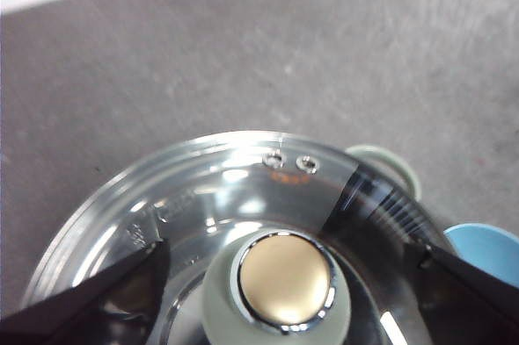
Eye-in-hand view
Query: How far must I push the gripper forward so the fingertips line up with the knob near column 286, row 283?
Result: 1.2 in
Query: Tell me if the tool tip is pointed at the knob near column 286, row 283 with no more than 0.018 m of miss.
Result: No
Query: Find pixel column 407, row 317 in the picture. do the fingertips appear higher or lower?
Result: Higher
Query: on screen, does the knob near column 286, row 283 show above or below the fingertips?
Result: Below
